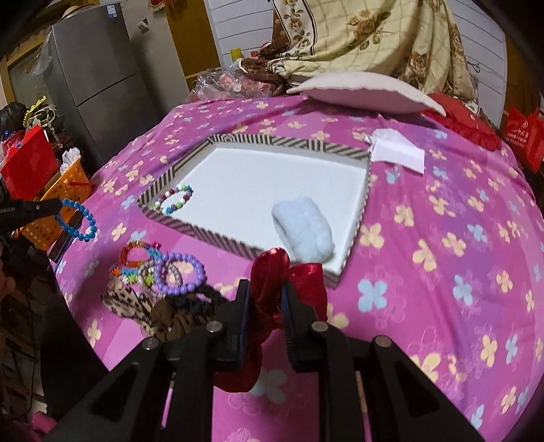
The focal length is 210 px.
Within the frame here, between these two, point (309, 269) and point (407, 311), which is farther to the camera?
point (407, 311)

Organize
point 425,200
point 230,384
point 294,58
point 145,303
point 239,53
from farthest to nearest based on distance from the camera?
point 239,53 → point 294,58 → point 425,200 → point 145,303 → point 230,384

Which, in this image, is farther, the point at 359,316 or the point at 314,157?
the point at 314,157

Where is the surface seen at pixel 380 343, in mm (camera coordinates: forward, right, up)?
(61, 42, -45)

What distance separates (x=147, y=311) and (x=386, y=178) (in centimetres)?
39.4

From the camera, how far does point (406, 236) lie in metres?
0.224

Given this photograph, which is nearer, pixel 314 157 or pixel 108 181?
pixel 314 157

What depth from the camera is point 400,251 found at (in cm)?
21.3

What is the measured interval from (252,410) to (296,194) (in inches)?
10.78

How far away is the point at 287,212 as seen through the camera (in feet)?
0.727

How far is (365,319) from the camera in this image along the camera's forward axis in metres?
0.173

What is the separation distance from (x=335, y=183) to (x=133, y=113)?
58.01 inches

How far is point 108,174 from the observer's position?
52.7cm

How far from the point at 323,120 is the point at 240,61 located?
0.692 m

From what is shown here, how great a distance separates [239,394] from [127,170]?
61.6 cm

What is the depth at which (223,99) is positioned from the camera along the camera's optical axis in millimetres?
802

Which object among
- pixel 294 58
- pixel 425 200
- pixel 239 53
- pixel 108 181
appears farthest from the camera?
pixel 239 53

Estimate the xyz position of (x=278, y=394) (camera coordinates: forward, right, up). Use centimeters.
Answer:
(13.7, 0.8, -15.1)

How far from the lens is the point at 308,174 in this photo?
1.081 ft

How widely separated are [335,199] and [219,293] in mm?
197

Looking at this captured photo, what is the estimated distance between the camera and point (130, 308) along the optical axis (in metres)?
0.173

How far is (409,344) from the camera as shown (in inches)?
5.62

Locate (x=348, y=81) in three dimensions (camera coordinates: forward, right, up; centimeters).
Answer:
(43.0, 20.3, 36.6)
